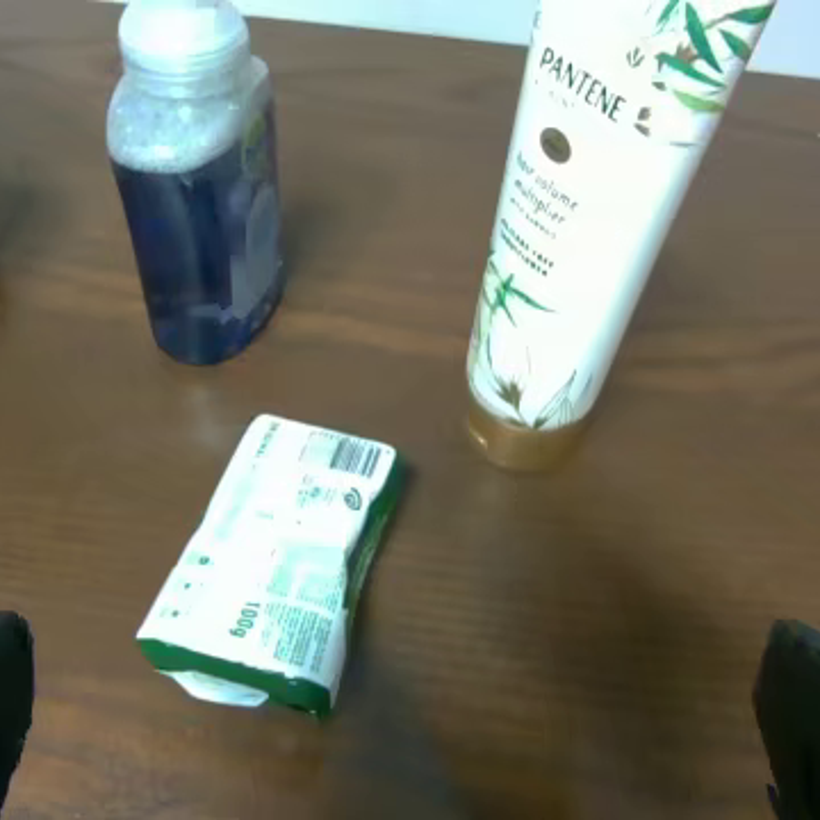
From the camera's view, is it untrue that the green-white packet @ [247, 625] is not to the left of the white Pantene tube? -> Yes.
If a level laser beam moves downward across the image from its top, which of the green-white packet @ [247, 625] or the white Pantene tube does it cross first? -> The white Pantene tube.
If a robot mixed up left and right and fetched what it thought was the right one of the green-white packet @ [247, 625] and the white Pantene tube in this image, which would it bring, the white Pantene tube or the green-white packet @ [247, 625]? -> The green-white packet.
